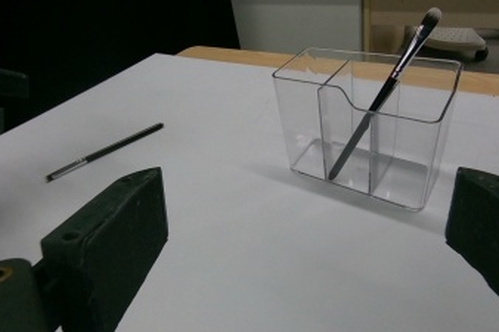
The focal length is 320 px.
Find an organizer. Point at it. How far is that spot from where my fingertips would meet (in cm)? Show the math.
Where the fingertips would meet: pixel (302, 185), depth ≈ 11.2 cm
Organizer: pixel (328, 83), depth ≈ 24.2 cm
Ahead = object depth - fingertip depth = 24.2 - 11.2 = 13.0 cm
Right of the fingertips ≈ 3.0 cm
Down from the fingertips ≈ -6.7 cm
Straight-line distance = √(ahead² + right² + down²) = √(13.0² + 3.0² + (-6.7)²) = 14.9 cm
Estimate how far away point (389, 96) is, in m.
0.250
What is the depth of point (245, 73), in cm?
51.4
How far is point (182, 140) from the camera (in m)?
0.391
